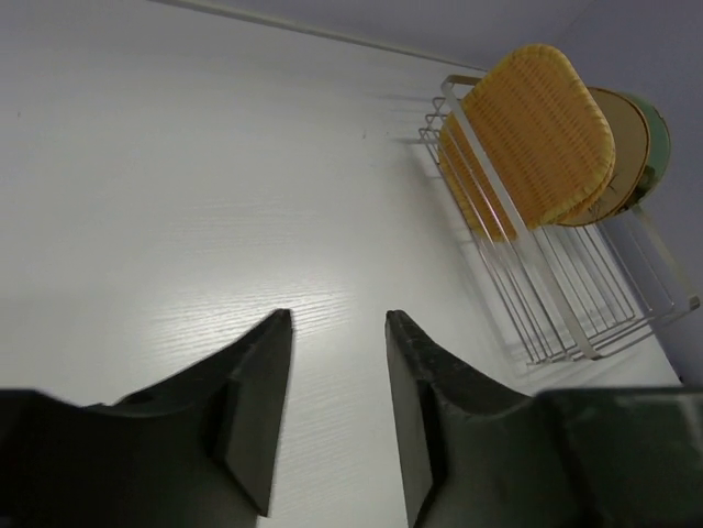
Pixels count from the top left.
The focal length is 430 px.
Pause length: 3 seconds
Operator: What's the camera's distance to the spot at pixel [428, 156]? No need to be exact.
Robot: 645 mm
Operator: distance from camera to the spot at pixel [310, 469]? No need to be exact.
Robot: 365 mm
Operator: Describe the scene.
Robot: A dark two-fingered gripper is over a mostly empty, shiny white surface. At the upper right, a wire rack holds a woven orange-yellow piece with rounded corners, with round tan and green pieces behind it.
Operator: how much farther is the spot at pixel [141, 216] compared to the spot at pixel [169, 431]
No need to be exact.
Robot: 344 mm
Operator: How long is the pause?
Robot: 3 seconds
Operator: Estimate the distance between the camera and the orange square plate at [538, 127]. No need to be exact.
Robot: 535 mm
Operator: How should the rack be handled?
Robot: Grip its frame gently and keep it level so the items inside don't fall out.
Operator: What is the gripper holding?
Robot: Nothing, it's empty.
